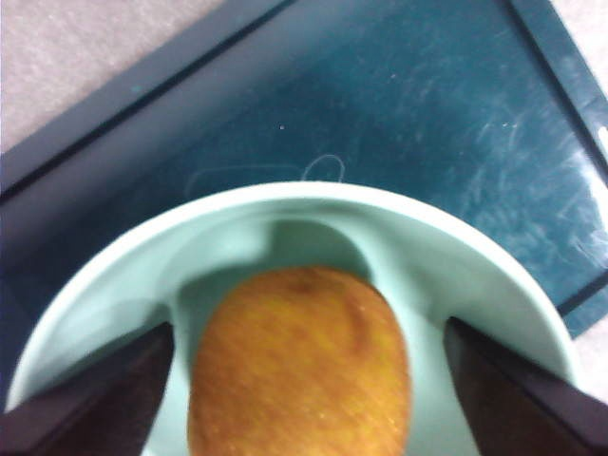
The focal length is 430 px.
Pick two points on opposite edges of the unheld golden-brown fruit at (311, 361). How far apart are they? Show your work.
Actual size: about 5.2 cm
Edge pixels: (196, 361), (406, 361)
Apparent size = 406 - 196 = 210 px
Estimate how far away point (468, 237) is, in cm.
9.1
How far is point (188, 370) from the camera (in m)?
0.129
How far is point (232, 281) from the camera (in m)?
0.134
